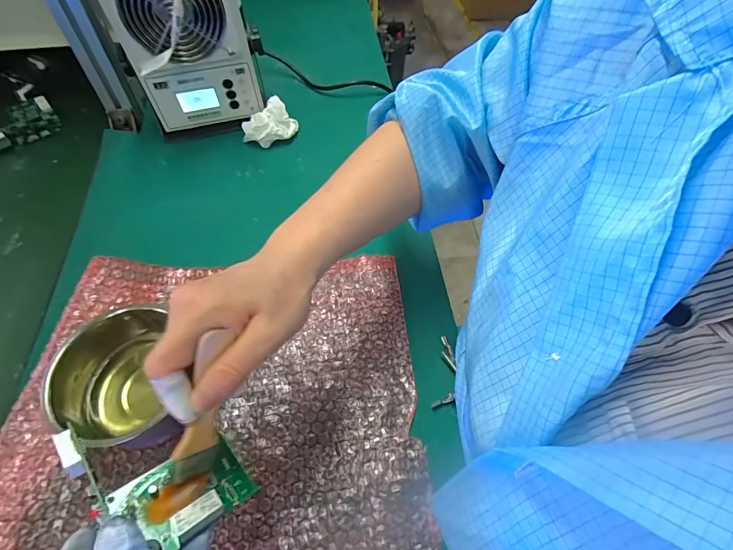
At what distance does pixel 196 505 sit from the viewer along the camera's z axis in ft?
0.810

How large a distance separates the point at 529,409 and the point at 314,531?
9.58 inches

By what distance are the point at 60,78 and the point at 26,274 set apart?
1.279 feet

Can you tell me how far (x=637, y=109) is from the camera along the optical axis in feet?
0.531

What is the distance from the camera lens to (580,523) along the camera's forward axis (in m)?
0.153

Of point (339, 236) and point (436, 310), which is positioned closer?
point (339, 236)

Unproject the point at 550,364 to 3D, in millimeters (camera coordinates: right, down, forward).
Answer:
(82, 40, 177)

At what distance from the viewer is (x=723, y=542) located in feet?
0.346

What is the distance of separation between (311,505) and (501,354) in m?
0.233

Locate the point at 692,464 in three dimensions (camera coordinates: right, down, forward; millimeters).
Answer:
(101, 59, 122)

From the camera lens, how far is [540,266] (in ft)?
0.664

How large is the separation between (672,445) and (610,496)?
0.027 metres

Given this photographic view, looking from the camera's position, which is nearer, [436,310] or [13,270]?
[436,310]

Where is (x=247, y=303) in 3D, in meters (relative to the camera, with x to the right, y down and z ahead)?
(-0.067, 0.016, 0.222)

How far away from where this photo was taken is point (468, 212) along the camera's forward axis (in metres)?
0.372

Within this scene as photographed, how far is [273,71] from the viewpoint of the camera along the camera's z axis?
72.5cm

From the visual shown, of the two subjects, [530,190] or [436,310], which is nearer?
[530,190]

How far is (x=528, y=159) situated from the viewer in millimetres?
238

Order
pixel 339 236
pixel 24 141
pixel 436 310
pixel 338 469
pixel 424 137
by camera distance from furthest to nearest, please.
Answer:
pixel 24 141 → pixel 436 310 → pixel 338 469 → pixel 424 137 → pixel 339 236

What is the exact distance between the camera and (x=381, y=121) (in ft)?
1.157

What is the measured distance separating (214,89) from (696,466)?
0.638m

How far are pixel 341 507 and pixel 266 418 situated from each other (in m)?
0.106

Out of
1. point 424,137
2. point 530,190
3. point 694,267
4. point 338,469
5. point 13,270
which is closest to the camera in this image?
point 694,267
